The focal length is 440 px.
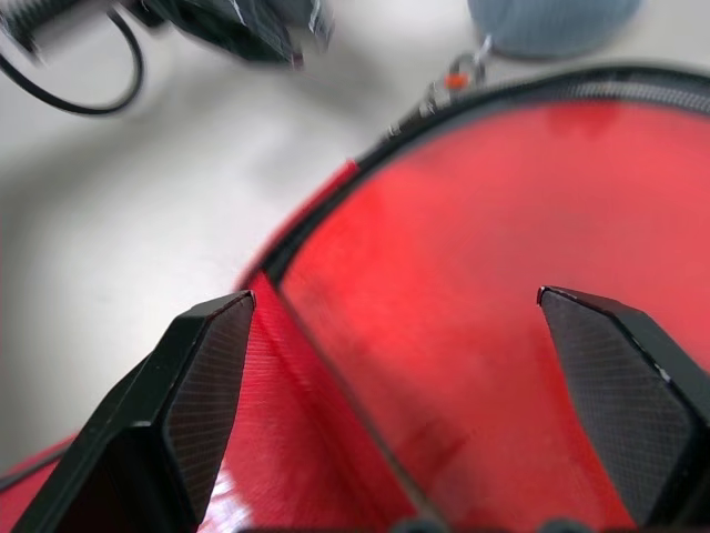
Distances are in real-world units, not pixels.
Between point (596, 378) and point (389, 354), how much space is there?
6.5 centimetres

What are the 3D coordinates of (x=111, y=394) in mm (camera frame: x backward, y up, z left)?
(-65, -20, 35)

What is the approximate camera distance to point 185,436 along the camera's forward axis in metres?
0.066

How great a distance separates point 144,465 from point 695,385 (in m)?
0.079

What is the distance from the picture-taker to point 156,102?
0.256m

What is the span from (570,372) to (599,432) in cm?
1.4

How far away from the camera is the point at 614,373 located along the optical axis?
0.076 meters

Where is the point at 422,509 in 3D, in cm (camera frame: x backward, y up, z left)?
(-11.6, -6.5, -2.0)

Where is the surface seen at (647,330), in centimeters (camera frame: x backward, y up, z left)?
(-7.3, -1.1, -5.1)

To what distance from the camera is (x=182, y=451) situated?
6.4 centimetres

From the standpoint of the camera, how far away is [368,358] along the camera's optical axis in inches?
5.46

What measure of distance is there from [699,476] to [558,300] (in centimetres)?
4.6

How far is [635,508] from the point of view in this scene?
0.235 feet

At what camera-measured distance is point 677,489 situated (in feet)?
0.209

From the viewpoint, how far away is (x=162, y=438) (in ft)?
0.198

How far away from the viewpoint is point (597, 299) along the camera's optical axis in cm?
8.9

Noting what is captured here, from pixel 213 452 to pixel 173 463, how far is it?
0.014m
